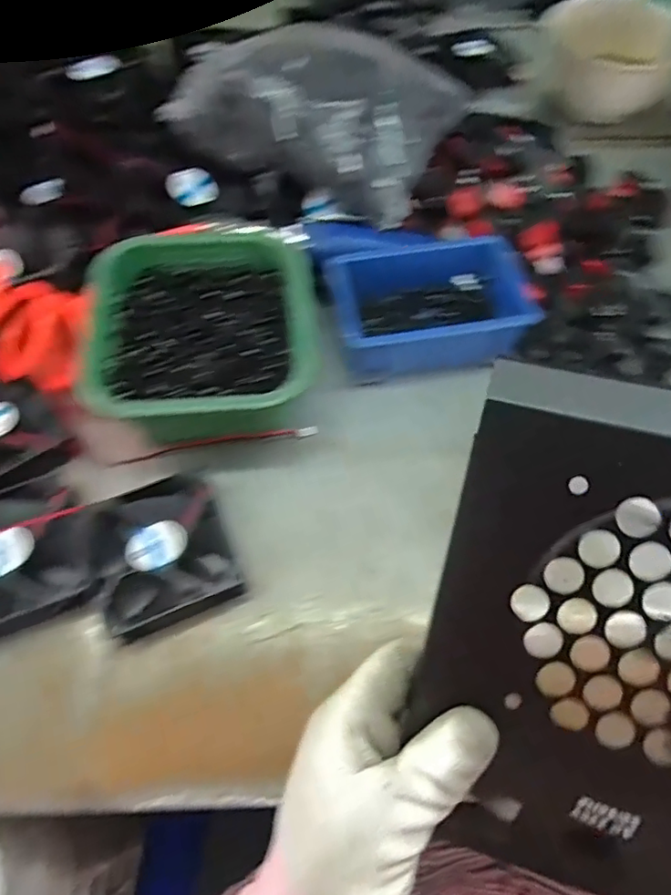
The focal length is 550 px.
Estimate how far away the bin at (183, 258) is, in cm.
42.9
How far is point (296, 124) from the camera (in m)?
0.442
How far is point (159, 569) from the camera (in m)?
0.353
